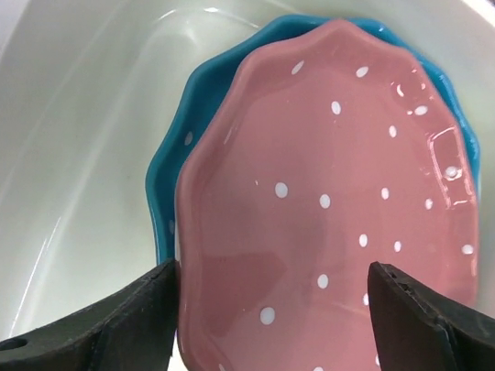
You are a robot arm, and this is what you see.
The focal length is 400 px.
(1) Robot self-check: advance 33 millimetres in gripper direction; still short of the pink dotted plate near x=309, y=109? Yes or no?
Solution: Yes
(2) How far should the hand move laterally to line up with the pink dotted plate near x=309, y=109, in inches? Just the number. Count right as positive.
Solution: +0.5
